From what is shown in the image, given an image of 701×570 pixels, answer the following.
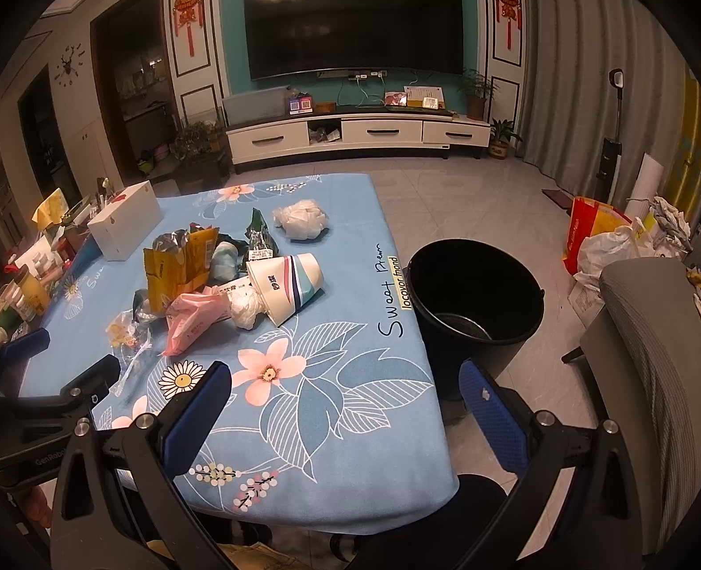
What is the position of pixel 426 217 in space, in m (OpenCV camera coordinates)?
(0.382, -0.336, 1.300)

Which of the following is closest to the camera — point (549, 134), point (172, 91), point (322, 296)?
point (322, 296)

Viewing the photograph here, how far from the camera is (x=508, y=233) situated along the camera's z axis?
1198 mm

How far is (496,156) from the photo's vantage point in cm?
200.8

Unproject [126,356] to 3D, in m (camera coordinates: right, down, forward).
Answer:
(-0.315, 0.102, 0.278)

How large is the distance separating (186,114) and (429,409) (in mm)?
2583

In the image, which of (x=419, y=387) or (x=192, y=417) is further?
(x=419, y=387)

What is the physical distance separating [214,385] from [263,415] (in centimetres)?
19.8

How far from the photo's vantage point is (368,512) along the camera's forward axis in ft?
0.597

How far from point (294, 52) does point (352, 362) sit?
7.125 feet

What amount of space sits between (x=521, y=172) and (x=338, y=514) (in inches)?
98.00

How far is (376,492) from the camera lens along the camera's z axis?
0.196 metres

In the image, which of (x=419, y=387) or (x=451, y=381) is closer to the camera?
(x=419, y=387)

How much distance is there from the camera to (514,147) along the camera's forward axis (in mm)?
2068

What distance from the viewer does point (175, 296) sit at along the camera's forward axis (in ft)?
0.881

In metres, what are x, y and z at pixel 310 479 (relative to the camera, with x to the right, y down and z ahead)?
(-0.037, 0.183, 0.207)

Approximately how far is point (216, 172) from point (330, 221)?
156.9 cm

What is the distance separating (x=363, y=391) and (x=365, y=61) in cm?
219.7

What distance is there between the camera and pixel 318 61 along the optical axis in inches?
59.59

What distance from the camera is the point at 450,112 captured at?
1.762 meters

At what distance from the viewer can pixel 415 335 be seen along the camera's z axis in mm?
319

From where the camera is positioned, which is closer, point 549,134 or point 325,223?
point 325,223

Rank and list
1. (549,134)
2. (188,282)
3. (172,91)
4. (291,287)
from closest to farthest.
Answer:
(188,282) → (291,287) → (172,91) → (549,134)
